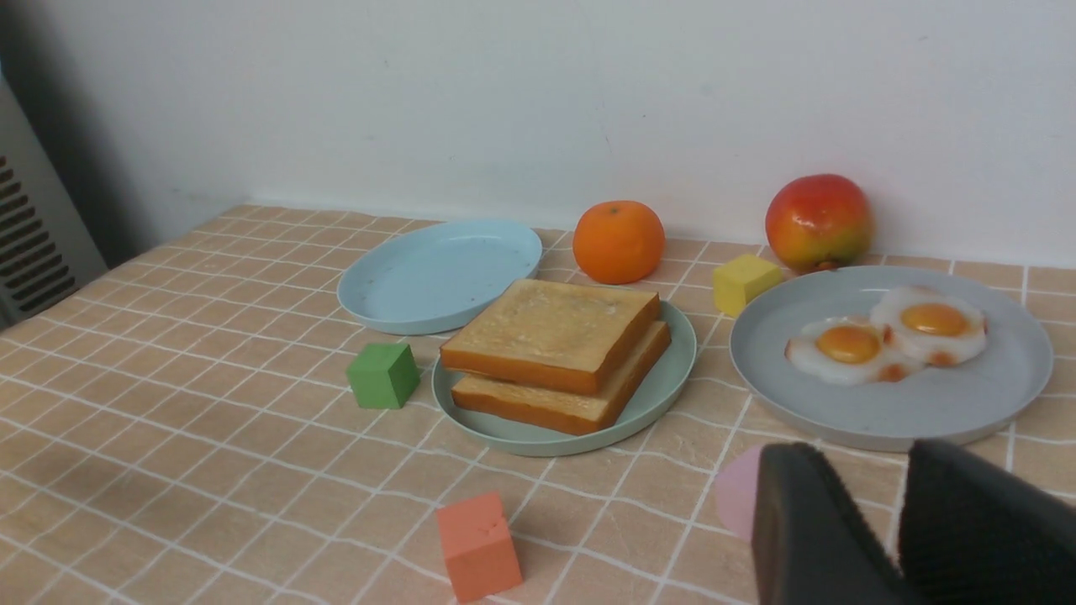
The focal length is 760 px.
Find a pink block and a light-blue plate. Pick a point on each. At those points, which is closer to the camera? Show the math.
Pink block: pixel (737, 477), depth ~ 38.4 cm
Light-blue plate: pixel (424, 282), depth ~ 70.9 cm
Comparison: 38.4 < 70.9
Closer: pink block
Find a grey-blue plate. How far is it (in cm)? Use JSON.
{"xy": [951, 404], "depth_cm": 45.2}
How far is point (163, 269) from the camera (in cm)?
86.9
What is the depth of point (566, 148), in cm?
72.4
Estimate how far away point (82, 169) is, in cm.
117.8
